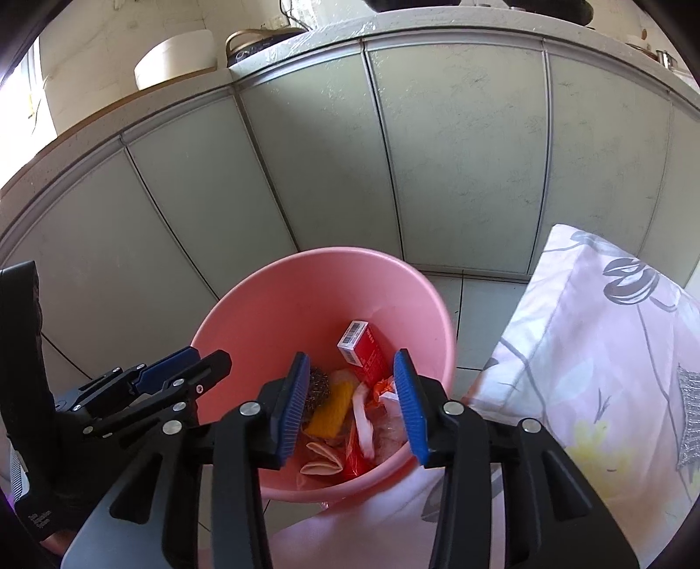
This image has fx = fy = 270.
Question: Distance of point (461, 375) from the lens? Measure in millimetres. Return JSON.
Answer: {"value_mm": 630}

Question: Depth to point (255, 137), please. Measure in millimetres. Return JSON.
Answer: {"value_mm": 667}

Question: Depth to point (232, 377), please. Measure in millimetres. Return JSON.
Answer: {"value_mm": 253}

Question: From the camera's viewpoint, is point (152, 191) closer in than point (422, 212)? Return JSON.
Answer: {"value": true}

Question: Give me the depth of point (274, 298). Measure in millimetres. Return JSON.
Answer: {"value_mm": 286}

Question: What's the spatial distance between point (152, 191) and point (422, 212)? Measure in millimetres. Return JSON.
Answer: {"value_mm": 670}

